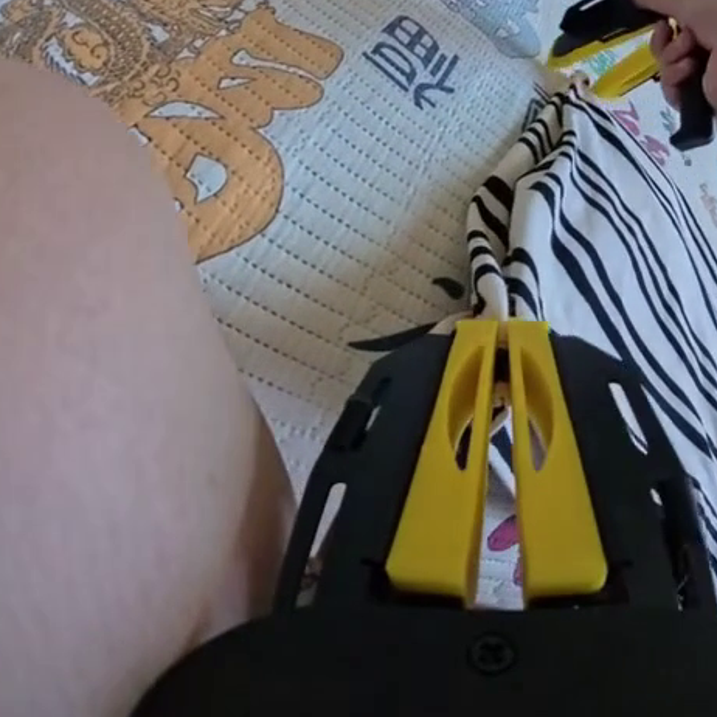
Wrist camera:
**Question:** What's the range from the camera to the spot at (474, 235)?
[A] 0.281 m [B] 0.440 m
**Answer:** A

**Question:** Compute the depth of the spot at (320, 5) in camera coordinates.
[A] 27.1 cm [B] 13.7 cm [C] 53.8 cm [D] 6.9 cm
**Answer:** A

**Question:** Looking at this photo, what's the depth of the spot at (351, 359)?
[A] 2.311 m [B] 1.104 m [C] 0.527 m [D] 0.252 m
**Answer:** D

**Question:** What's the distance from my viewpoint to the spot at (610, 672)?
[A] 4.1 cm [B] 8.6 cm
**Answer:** A

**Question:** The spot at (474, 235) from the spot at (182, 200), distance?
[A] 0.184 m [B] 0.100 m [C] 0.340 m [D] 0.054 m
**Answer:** A

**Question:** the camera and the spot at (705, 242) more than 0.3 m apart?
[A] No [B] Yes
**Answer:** B

